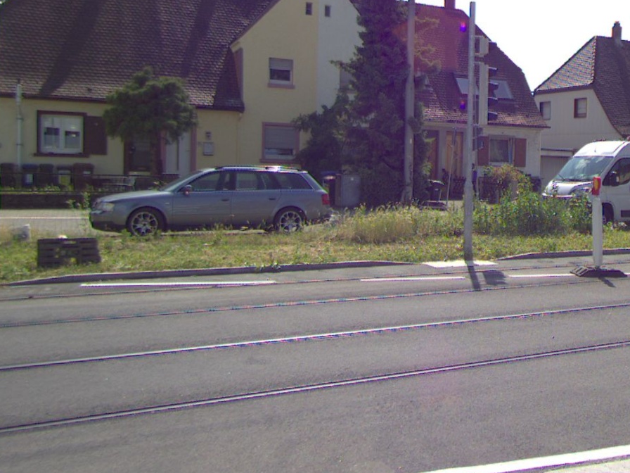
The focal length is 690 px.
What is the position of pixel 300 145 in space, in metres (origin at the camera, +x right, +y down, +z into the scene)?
(-0.52, -3.60, 29.06)

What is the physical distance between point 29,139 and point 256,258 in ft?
60.8

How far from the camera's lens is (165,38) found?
29.0 m

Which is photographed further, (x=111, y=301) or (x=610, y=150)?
(x=610, y=150)

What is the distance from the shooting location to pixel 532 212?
1479 cm

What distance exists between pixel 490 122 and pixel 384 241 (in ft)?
70.2

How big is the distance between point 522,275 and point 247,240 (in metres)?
4.91

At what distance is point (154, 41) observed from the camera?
94.5ft

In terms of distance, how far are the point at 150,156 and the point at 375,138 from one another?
7737mm

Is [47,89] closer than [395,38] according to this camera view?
No

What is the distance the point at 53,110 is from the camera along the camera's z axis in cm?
2676

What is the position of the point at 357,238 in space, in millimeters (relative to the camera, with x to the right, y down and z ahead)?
(805, 31, 12871)

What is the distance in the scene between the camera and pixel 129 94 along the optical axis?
24.6 m

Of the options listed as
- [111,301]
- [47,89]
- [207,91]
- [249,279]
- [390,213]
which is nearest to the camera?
[111,301]

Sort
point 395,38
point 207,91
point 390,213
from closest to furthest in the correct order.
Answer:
point 390,213
point 395,38
point 207,91

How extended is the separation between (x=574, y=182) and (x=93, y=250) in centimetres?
1200

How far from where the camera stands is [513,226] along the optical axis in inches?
558

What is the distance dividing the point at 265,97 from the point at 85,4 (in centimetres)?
758

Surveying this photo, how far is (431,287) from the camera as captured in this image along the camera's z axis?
8.63 meters

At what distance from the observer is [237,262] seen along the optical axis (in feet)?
34.2

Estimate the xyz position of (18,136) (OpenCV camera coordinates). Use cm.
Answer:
(-1000, -340, 2647)

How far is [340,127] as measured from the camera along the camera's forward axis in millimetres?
24917

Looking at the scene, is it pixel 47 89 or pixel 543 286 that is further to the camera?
pixel 47 89
